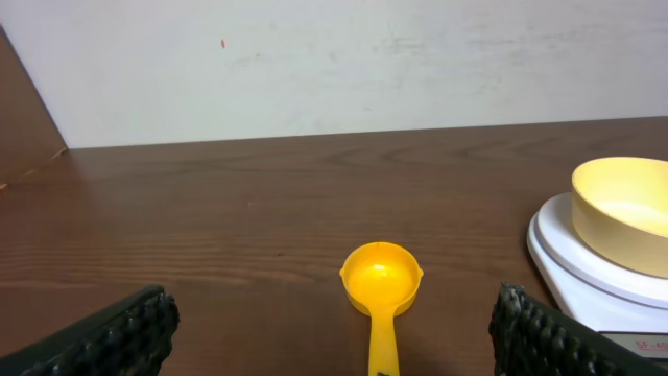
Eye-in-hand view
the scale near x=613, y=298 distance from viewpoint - 0.253 metres
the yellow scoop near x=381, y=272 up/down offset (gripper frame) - 0.133 metres down
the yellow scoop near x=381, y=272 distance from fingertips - 0.223 metres
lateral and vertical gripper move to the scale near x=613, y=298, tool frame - 0.209 metres to the right, 0.113 metres down
